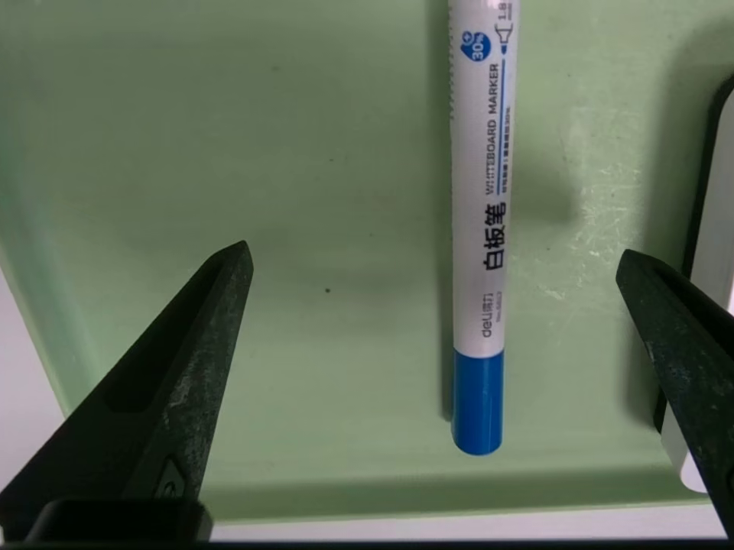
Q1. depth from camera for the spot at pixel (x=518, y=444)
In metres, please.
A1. The spot at pixel (x=518, y=444) sits about 0.175 m away.

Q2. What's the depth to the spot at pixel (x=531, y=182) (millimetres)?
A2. Looks like 138 mm.

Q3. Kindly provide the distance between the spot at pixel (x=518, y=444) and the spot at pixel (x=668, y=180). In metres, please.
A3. approx 0.102 m

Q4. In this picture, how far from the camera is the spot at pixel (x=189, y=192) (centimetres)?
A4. Depth: 14.4 cm.

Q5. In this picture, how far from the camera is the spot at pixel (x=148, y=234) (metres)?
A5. It's roughly 0.149 m from the lens.

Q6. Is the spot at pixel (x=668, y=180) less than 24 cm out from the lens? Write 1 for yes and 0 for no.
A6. 1

